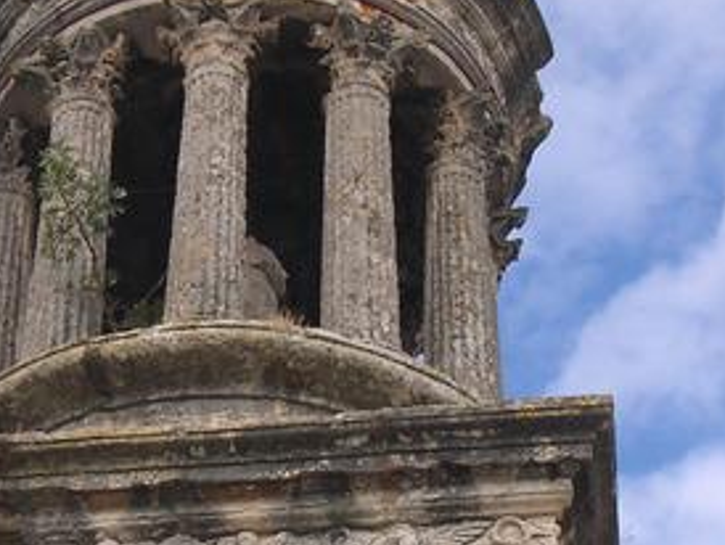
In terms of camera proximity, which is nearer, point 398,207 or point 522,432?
point 522,432

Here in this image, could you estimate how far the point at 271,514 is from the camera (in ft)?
52.1

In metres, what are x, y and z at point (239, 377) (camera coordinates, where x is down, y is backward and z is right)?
(0.62, -17.18, -0.73)

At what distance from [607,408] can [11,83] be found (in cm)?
632

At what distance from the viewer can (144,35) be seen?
20470mm

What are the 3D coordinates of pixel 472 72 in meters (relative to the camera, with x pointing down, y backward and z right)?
(-1.44, -20.99, 0.79)

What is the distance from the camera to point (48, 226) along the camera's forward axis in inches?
740

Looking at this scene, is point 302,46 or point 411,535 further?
point 302,46

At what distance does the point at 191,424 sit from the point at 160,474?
1.75 ft

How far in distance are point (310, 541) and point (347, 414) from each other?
2.49 ft

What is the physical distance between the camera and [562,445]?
52.3 feet

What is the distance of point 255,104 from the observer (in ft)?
70.6

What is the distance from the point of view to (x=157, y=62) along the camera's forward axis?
20688mm

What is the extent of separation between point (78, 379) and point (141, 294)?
161 inches

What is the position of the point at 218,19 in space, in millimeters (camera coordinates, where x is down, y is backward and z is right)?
(-1757, -20152, -1003)

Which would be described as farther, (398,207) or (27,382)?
(398,207)

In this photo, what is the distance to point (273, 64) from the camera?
2088cm

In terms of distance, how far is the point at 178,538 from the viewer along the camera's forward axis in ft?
52.1

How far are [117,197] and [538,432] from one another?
436 centimetres

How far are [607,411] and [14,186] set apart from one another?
229 inches
